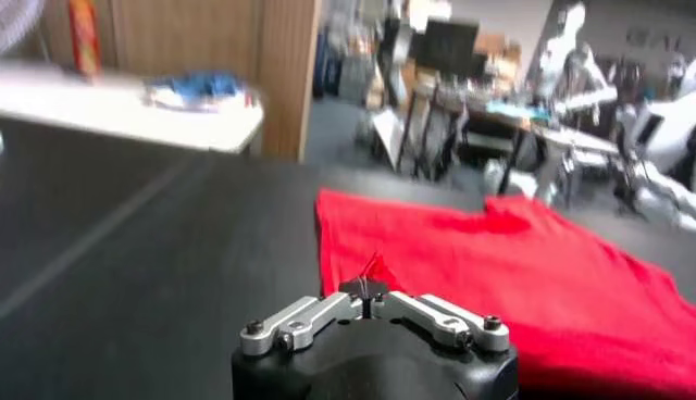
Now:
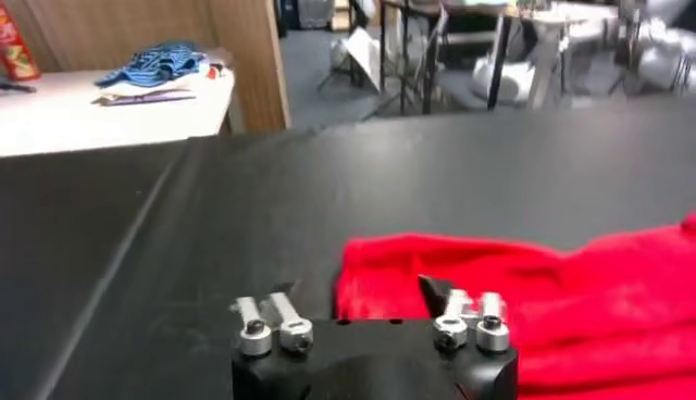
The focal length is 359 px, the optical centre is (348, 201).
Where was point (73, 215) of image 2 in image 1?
[89, 177]
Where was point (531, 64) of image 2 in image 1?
[538, 178]
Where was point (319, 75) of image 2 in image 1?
[342, 141]
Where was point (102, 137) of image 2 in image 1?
[135, 128]
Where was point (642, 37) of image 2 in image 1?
[639, 175]
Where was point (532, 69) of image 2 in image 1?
[538, 181]
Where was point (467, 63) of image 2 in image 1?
[480, 163]
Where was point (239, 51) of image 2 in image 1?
[275, 97]
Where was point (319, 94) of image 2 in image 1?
[338, 157]
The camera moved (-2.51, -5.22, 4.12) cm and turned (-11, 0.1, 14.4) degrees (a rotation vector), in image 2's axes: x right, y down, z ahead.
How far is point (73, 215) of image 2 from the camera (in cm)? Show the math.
In image 1: (89, 177)
Lens distortion: small
With the camera's turn undone = (89, 177) rotated by (11, -0.1, -14.4) degrees = (78, 174)
Shift in y = 174 - 215 = -41 px
Pixels from centre = 174 - 201 = -27 px
Depth = (focal length × move down - pixels from centre × move ahead) / shift = (359 × (-5.22) - (-27) × 4.12) / (-41) = (-1873.98 - (-111.24)) / (-41) = -1762.74 / (-41) = 43.0 cm
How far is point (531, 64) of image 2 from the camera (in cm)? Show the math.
In image 1: (538, 178)
Lens distortion: small
With the camera's turn undone = (538, 178) rotated by (11, -0.1, -14.4) degrees = (525, 58)
Shift in x = 525 - 531 = -6 px, too small to triangulate
Depth ≈ 271.1 cm
